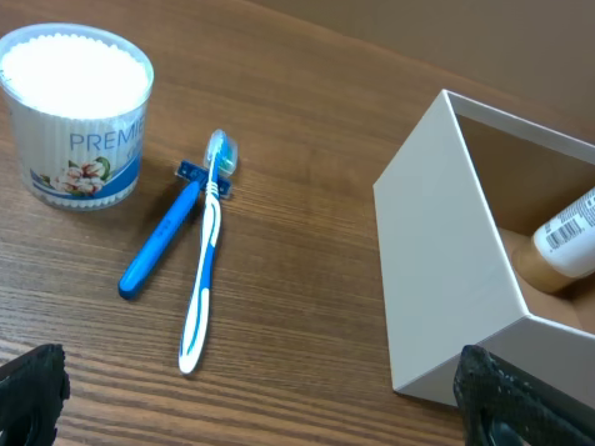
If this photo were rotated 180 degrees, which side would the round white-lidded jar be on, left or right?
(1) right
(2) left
1
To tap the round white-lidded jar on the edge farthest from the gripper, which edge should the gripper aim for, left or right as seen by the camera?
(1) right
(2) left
2
